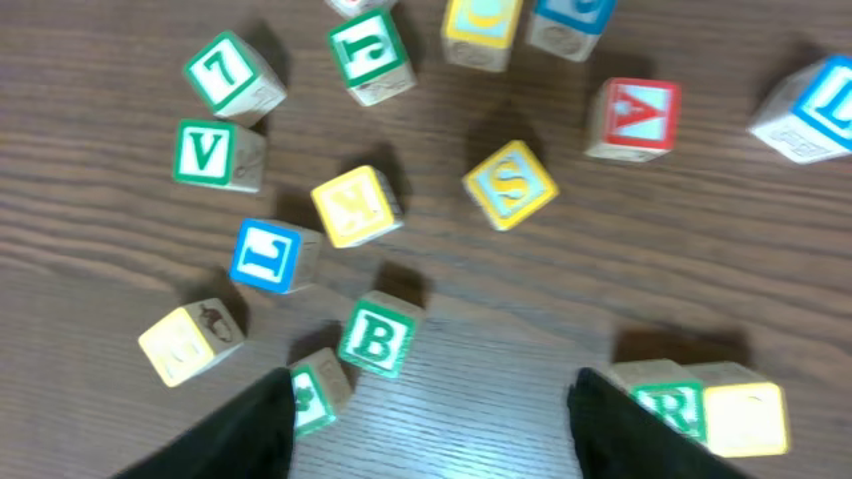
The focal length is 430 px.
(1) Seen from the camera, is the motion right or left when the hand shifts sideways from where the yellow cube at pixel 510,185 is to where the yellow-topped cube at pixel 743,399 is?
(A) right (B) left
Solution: A
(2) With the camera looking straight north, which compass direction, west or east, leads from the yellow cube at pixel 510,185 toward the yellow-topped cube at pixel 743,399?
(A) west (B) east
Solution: B
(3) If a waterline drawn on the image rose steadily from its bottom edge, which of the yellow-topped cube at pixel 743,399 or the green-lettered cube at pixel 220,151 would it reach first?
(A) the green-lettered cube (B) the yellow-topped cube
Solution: B
